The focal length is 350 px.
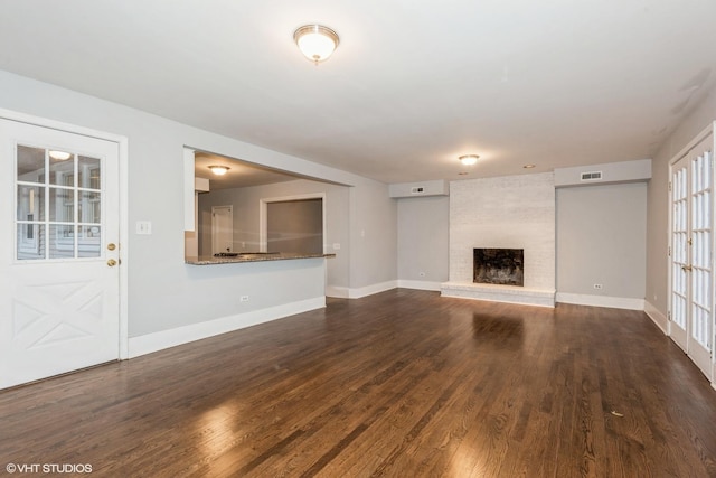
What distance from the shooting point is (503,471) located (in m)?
1.80

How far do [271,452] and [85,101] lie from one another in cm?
340

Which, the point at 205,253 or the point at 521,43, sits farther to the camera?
the point at 205,253

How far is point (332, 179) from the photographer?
20.5 feet

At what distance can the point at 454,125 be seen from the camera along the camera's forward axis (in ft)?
12.9

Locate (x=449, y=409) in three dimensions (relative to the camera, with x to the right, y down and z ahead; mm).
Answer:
(649, 1210, 2469)

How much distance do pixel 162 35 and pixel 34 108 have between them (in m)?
1.58

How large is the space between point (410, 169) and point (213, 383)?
15.8 ft

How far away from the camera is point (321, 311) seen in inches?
224

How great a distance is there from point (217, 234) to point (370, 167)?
527 centimetres

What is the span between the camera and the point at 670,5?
6.30 feet

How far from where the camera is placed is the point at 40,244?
116 inches

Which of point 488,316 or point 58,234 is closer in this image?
point 58,234

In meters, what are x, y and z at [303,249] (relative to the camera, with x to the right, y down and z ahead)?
(-1.51, 0.28, 9.64)

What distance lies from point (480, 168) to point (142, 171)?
17.1ft

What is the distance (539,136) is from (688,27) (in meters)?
2.22

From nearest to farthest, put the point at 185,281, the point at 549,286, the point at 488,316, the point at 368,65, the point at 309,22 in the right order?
the point at 309,22, the point at 368,65, the point at 185,281, the point at 488,316, the point at 549,286

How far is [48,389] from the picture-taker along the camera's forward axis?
9.06ft

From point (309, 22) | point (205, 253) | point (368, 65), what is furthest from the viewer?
point (205, 253)

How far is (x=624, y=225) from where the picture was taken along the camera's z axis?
611 cm

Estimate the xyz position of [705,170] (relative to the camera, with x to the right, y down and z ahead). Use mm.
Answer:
(3228, -634, 3225)

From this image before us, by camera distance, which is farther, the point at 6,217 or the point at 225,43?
the point at 6,217

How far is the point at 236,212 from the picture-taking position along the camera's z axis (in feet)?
28.9
